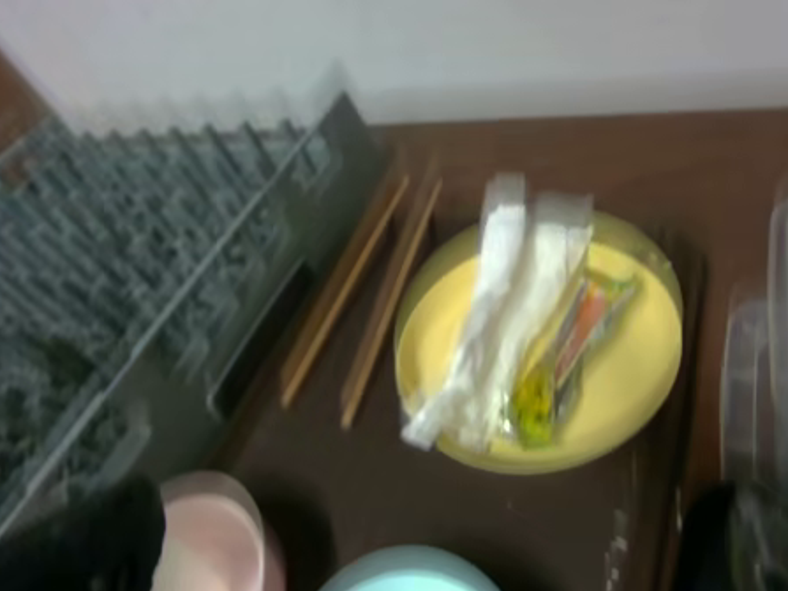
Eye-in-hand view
Prompt: The gripper should point straight at the light blue bowl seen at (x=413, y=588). How far must it move in each in-plane direction?
[A] 1.2 cm left / 16.1 cm up [B] 1.2 cm left / 16.1 cm down
Response: [B] 1.2 cm left / 16.1 cm down

Prompt: Should the end effector go left or right so it's aligned with the yellow plate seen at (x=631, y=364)?
[A] right [B] left
Response: [A] right

Prompt: find the forward offset of the yellow plate from the fingertips along the gripper's pointing direction
[A] 13.4 cm [B] 24.0 cm
Response: [B] 24.0 cm

Prompt: Forward gap along the gripper's axis between gripper tips and the wooden chopstick seen at (x=413, y=231)?
[A] 15.0 cm [B] 25.1 cm [C] 9.0 cm [D] 41.9 cm
Response: [D] 41.9 cm

Prompt: how far ahead of the gripper tips is the light blue bowl along its axis
[A] 7.3 cm [B] 20.5 cm [C] 12.2 cm [D] 4.3 cm
Response: [C] 12.2 cm

